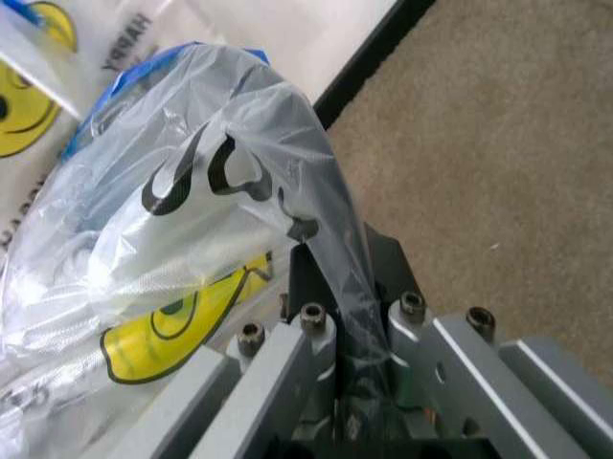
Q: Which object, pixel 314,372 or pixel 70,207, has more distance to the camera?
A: pixel 70,207
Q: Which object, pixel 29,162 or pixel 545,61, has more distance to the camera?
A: pixel 545,61
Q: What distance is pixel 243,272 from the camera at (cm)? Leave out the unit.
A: 12.8
